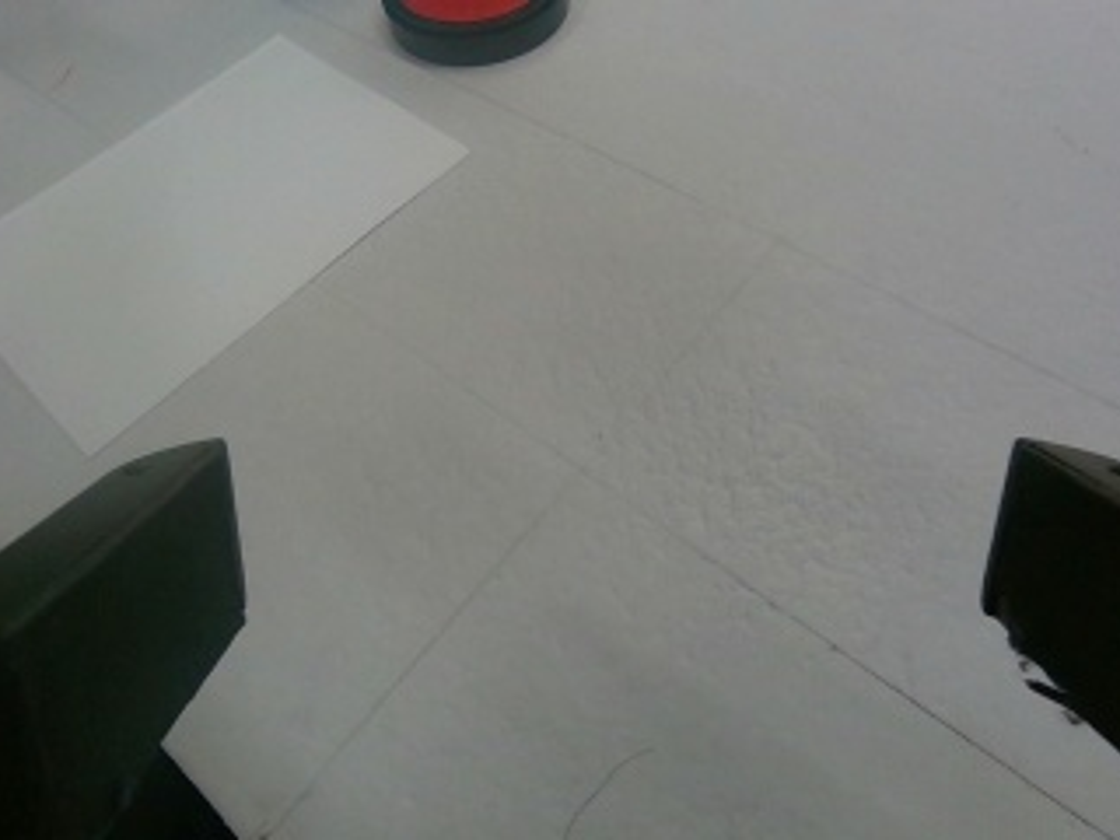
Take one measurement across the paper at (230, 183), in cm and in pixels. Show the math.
Actual size ≈ 14.6 cm
Endpoints: (7, 363), (356, 82)
Size in the image = √((356 − 7)² + (363 − 82)²) = 448 px
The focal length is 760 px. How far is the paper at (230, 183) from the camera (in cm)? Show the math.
Distance = focal length × actual size / size in the image = 760 × 14.6 / 448 = 24.8 cm
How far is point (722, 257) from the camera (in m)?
0.218
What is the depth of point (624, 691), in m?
0.162
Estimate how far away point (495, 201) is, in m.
0.237
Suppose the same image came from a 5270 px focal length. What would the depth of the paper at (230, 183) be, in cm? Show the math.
Distance = focal length × actual size / size in the image = 5270 × 14.6 / 448 = 171.7 cm
